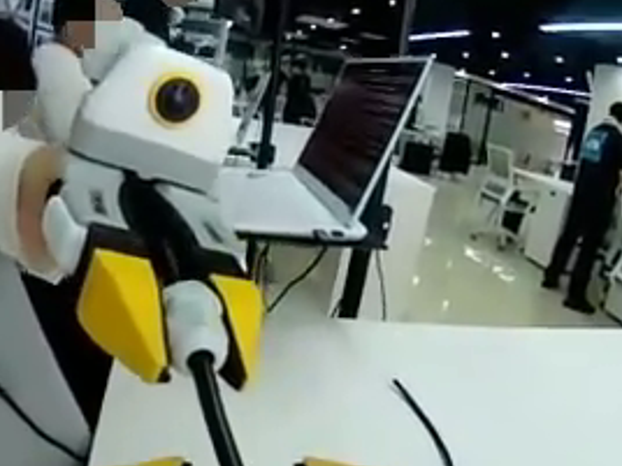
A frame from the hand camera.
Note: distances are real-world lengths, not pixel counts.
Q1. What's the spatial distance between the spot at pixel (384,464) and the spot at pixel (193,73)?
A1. 39 cm

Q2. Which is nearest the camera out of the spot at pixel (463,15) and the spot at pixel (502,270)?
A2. The spot at pixel (502,270)

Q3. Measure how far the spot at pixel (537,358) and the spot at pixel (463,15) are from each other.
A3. 530 cm

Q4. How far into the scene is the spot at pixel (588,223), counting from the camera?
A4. 309 cm

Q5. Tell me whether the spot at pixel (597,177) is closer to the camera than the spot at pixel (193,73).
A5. No

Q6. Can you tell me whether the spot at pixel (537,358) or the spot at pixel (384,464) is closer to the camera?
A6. The spot at pixel (384,464)

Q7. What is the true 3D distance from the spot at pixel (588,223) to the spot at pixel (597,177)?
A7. 33 cm

